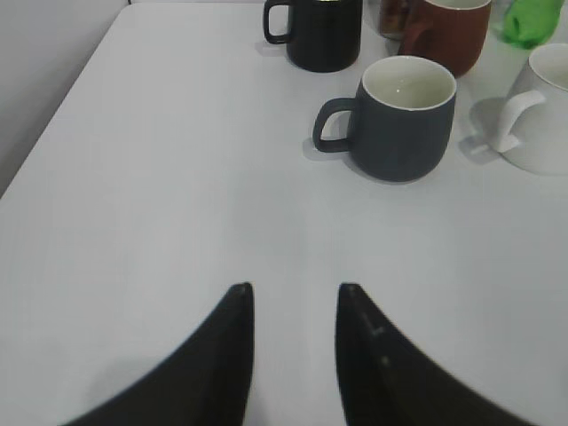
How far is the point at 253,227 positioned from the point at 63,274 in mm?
146

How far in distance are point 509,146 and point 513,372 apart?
7.91 inches

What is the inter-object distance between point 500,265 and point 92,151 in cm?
37.2

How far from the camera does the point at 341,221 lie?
1.184 ft

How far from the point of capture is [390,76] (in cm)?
38.9

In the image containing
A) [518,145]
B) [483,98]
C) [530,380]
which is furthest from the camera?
[483,98]

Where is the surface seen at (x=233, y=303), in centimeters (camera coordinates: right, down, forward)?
(-1.2, 2.5, 10.4)

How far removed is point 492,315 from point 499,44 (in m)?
0.398

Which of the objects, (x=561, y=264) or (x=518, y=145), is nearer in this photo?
(x=561, y=264)

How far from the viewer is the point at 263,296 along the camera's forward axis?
1.030 ft

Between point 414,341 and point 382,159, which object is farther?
point 382,159

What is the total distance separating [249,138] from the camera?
17.16 inches

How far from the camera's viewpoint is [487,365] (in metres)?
0.280

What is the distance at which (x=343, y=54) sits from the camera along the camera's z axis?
0.507 meters

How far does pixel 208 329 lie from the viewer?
9.2 cm

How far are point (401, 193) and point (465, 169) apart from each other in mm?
70

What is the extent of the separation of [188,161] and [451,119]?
0.768 feet

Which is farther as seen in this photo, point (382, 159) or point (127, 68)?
point (127, 68)

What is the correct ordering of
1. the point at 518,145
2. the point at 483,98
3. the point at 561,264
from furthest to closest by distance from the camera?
the point at 483,98 > the point at 518,145 > the point at 561,264

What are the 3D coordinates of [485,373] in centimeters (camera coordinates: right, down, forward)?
(12.6, 11.0, 27.6)

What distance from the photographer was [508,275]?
324 millimetres

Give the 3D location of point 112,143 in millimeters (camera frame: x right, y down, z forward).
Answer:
(-169, -54, 432)

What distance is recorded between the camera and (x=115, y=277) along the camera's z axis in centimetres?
32.7
